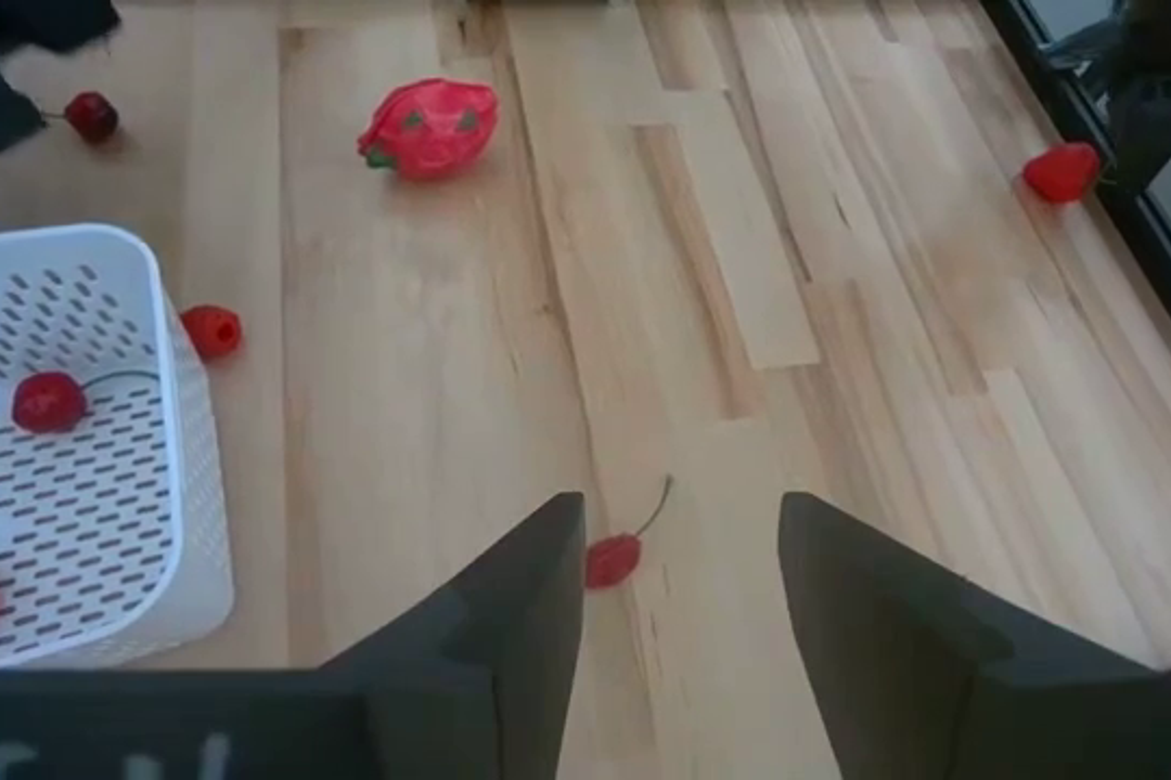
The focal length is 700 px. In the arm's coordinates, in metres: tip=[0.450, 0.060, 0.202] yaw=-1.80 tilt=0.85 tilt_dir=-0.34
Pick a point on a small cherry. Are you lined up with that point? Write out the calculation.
Small cherry: pixel (616, 562)
Going straight down, the gripper lands at: (589, 670)
Offset right in the image ≈ 0.011 m
Offset up in the image ≈ 0.045 m
Image right, in the arm's axes = (cos(yaw), sin(yaw)) = (cos(-1.80), sin(-1.80)) = (-0.227, -0.974)
Image up, in the arm's axes = (-sin(yaw), cos(yaw)) = (0.974, -0.227)
Move = offset right × image right + offset up × image up = 0.011 × (-0.227, -0.974) + 0.045 × (0.974, -0.227) = (0.041, -0.021) m
Target = tip + move = (0.450, 0.060) + (0.041, -0.021) = (0.491, 0.039) m
Length of the move = √(0.041² + (-0.021)²) = 0.046 m
Lined up (within 0.02 m)? 0.046 ≥ 0.02, so no
